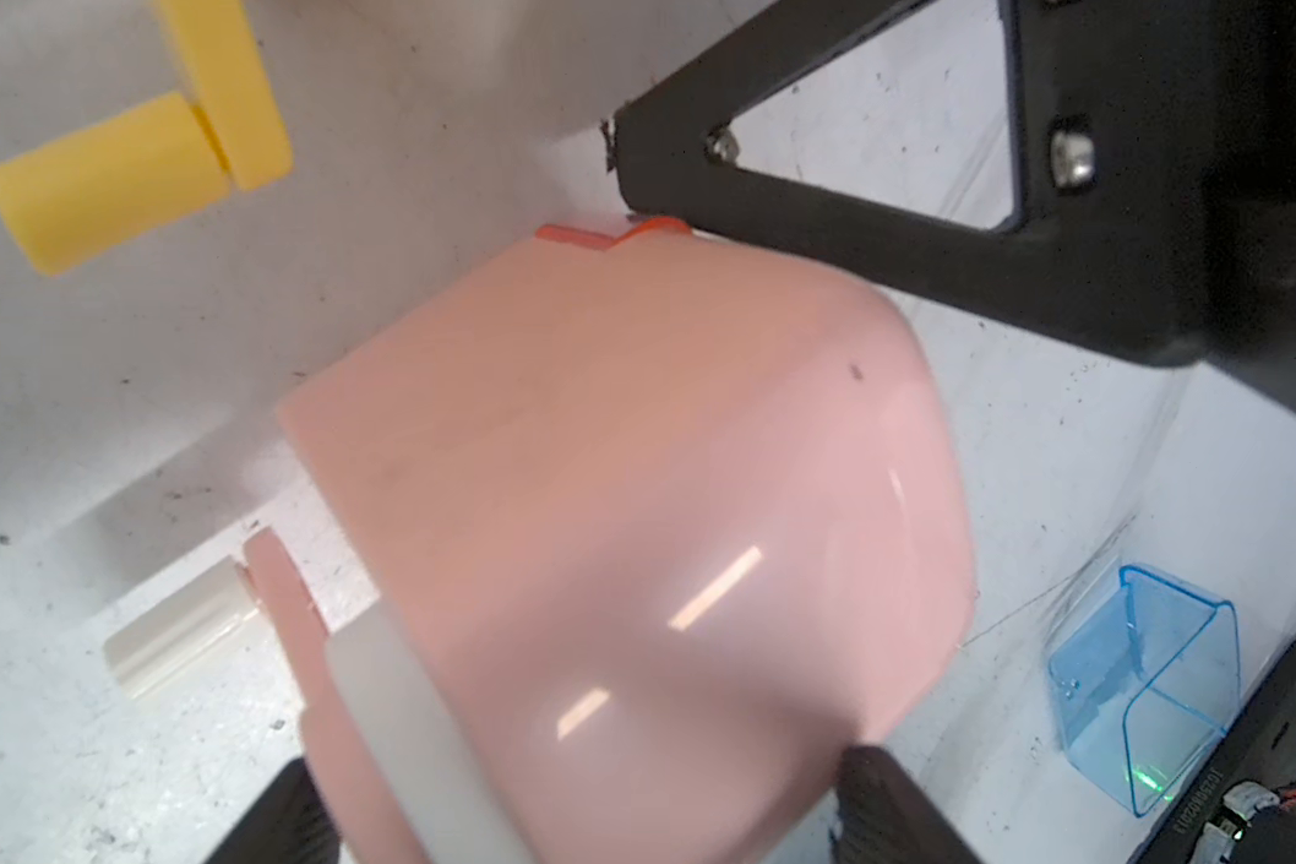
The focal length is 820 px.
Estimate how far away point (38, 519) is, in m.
0.117
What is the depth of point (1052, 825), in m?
0.304
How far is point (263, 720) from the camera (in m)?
0.140
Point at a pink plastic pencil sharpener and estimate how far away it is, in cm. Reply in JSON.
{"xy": [621, 548], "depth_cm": 7.4}
